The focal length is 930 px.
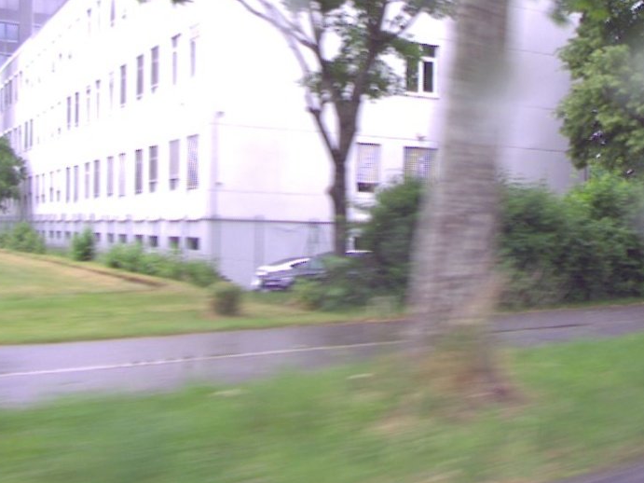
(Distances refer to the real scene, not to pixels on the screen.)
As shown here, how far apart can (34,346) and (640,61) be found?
25.8 m

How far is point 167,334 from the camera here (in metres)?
12.9

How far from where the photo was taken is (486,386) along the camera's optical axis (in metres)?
7.72

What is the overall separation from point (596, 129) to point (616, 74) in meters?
2.63

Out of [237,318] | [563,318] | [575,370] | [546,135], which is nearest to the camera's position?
[575,370]

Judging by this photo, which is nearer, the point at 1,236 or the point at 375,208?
the point at 375,208

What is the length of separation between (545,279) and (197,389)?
13340 millimetres

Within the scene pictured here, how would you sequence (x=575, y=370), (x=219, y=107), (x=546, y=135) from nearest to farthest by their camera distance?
(x=575, y=370) < (x=219, y=107) < (x=546, y=135)

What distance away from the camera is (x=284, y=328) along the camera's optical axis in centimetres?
1375

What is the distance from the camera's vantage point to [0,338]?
11490 mm

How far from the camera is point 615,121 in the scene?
30.9 m

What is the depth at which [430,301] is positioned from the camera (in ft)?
25.7

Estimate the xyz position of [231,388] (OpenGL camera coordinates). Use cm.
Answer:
(-77, -122, -799)

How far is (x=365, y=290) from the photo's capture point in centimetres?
1691

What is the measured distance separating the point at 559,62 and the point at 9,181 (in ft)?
137

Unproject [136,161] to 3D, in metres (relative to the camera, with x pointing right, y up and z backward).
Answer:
(-8.05, 3.34, -40.67)

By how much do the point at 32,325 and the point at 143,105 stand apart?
88.4 ft

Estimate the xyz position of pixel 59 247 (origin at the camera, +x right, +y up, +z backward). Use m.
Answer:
(-10.54, -0.23, -37.54)

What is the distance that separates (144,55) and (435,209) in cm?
3305

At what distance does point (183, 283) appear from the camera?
2056 cm

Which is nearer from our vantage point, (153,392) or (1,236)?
(153,392)

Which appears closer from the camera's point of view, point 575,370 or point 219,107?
point 575,370

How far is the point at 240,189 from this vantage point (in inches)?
1284
